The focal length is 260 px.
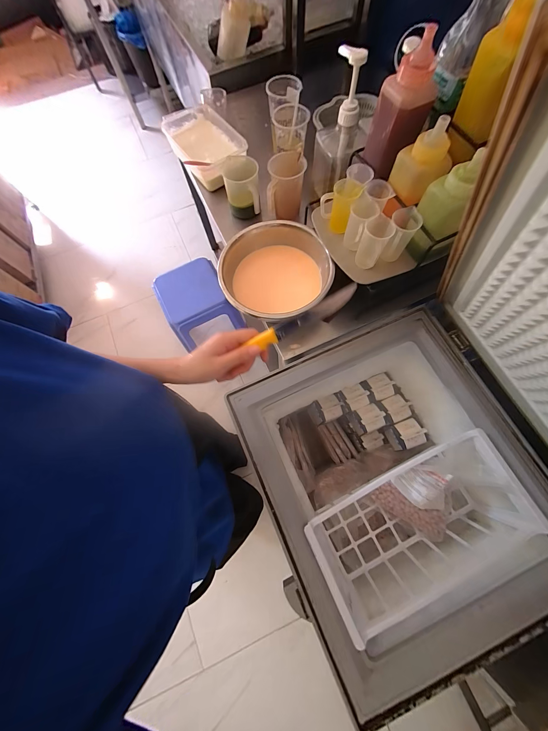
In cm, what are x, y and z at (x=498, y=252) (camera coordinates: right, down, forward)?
(27.9, -14.1, 32.4)

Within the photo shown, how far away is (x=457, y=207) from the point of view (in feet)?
1.414

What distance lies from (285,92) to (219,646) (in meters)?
1.924

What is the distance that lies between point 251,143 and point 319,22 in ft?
1.734

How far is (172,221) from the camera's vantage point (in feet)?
6.054

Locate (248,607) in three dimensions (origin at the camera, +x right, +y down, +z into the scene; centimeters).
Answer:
(-11.0, 105.9, 114.0)

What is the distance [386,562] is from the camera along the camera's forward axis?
0.600m

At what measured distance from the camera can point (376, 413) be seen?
28.54 inches

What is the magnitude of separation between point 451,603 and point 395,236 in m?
0.675

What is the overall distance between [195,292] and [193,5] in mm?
1136

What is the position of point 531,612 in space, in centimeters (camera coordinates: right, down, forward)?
(44.8, 42.8, 45.2)

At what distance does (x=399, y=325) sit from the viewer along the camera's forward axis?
0.626 m

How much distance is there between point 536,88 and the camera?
0.177 m

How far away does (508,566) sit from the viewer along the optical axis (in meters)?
0.490

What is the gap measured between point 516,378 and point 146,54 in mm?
2796

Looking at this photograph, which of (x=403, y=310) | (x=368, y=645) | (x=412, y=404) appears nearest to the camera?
(x=368, y=645)

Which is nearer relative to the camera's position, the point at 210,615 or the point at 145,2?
the point at 210,615

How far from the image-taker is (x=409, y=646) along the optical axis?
45.4 centimetres

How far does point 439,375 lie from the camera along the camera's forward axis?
0.603 metres

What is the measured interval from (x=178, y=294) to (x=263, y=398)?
737 mm

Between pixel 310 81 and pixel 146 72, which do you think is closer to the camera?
pixel 310 81

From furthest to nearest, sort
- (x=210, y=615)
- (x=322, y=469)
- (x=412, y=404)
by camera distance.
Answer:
1. (x=210, y=615)
2. (x=322, y=469)
3. (x=412, y=404)

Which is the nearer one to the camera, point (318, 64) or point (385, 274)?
point (385, 274)
